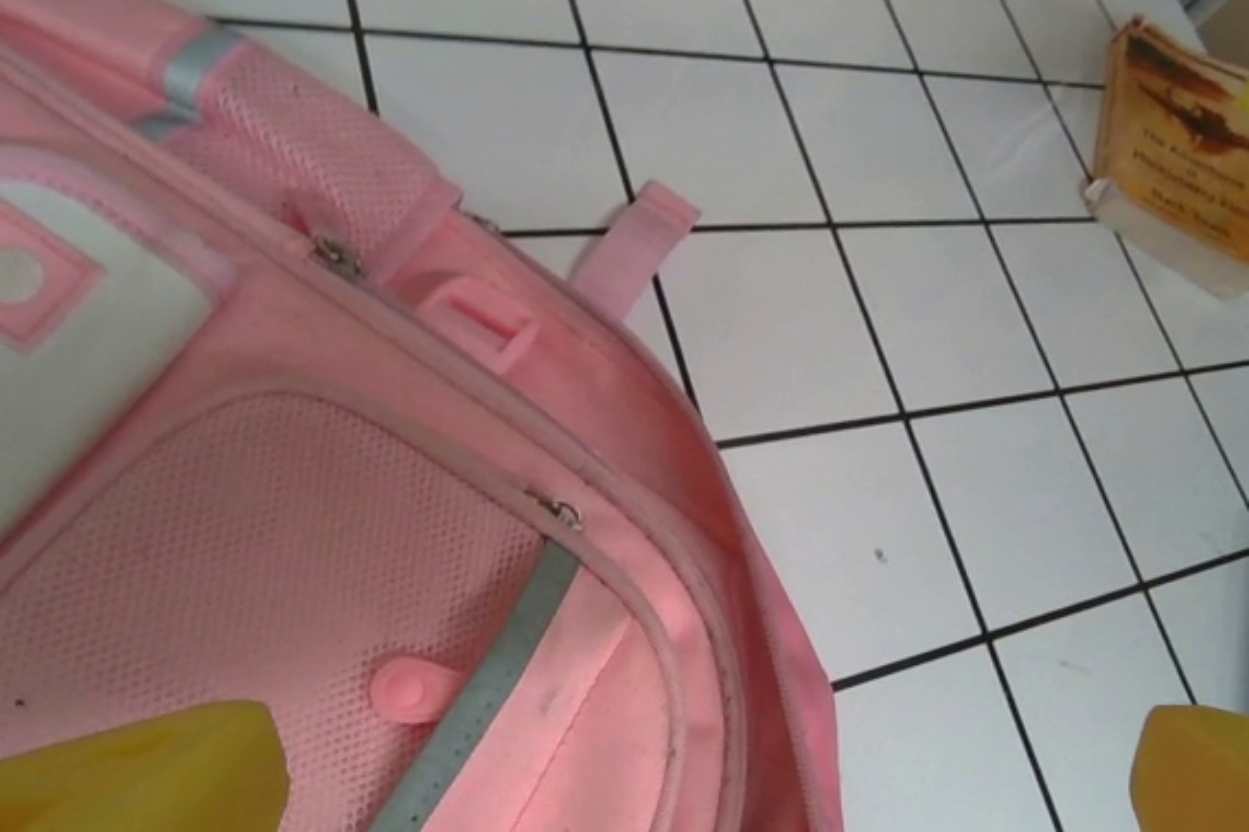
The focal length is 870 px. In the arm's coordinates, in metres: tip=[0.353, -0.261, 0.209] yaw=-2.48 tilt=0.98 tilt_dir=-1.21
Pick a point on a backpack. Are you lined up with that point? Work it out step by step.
Backpack: at (353, 474)
Where the gripper would land if lowered straight down: (487, 802)
Error right in the image ≈ -0.041 m
Error up in the image ≈ 0.071 m
Image right, in the arm's axes = (cos(yaw), sin(yaw)) = (cos(-2.48), sin(-2.48)) = (-0.789, -0.614)
Image up, in the arm's axes = (-sin(yaw), cos(yaw)) = (0.614, -0.789)
Move = error right * image right + error up * image up = -0.041 * (-0.789, -0.614) + 0.071 * (0.614, -0.789) = (0.076, -0.031) m
Goal = tip + move = (0.353, -0.261) + (0.076, -0.031) = (0.429, -0.292) m
Length of the move = sqrt(0.076^2 + (-0.031)^2) = 0.082 m
Lined up (within 0.02 m)? 0.082 >= 0.02, so no
